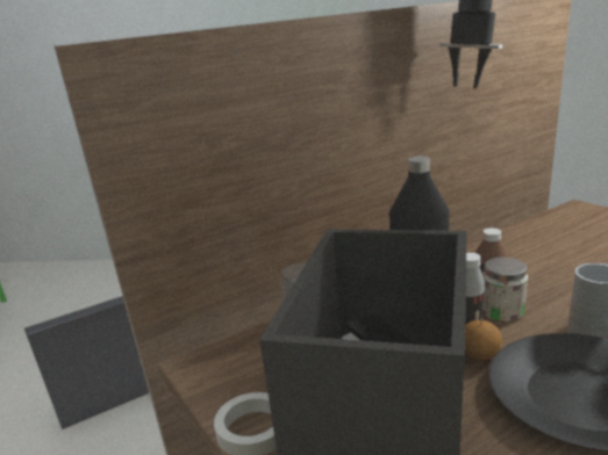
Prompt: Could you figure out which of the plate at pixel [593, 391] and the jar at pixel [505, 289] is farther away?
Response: the jar

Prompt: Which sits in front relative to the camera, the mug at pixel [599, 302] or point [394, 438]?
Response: point [394, 438]

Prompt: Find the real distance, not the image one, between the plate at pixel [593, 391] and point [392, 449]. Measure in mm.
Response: 359mm

